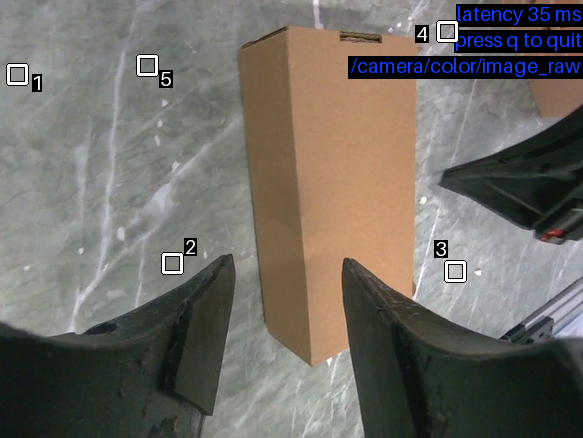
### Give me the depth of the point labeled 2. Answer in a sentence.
In this image, the depth of the point labeled 2 is roughly 20.4 cm.

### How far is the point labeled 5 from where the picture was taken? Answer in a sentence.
Looking through the camera, the point labeled 5 is about 17.7 cm away.

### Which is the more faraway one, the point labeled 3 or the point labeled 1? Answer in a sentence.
Between the point labeled 1 and the point labeled 3, the one that lies farther from the camera is the point labeled 3.

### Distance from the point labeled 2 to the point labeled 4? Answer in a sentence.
Measured in 3D, the distance from the point labeled 4 to the point labeled 2 is 28.8 cm.

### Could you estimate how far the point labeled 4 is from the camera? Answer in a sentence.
In camera coordinates, the point labeled 4 has a depth of 29.9 cm.

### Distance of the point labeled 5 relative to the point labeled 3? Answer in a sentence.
distance from the point labeled 3 to the point labeled 5 is roughly 34.7 cm

